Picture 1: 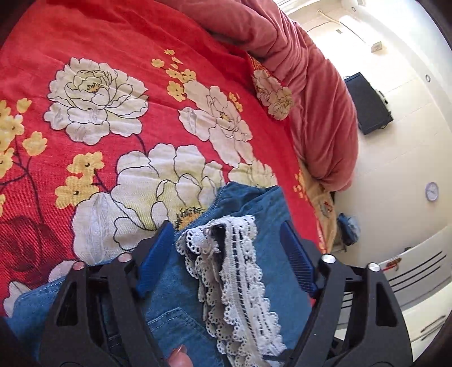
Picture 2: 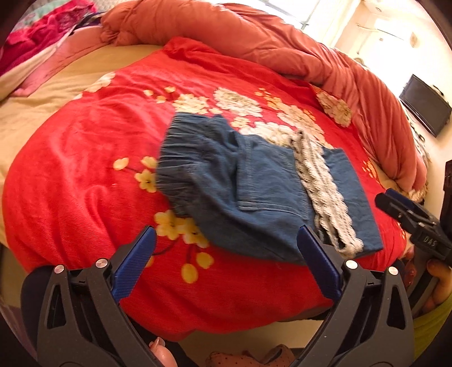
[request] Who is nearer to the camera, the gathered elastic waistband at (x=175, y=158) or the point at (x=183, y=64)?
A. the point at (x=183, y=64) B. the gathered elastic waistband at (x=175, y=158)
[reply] B
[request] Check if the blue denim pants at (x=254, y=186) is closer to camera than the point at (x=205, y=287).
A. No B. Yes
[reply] A
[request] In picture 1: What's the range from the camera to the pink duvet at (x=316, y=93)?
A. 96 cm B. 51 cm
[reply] B
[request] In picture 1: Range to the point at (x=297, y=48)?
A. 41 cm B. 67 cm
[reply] A
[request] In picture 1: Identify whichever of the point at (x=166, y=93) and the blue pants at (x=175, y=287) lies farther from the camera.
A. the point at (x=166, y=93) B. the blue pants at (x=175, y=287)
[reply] A
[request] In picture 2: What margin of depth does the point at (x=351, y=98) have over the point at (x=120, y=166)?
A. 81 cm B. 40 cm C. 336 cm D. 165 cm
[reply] B
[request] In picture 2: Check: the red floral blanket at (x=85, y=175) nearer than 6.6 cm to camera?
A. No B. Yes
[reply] A
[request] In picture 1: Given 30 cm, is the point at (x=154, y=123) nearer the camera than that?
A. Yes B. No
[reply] A
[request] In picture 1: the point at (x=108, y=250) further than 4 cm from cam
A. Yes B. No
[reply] A
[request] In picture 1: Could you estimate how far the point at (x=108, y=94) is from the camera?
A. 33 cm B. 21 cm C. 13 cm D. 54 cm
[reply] C
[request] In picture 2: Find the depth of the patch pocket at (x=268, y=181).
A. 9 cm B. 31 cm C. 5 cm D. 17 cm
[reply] D
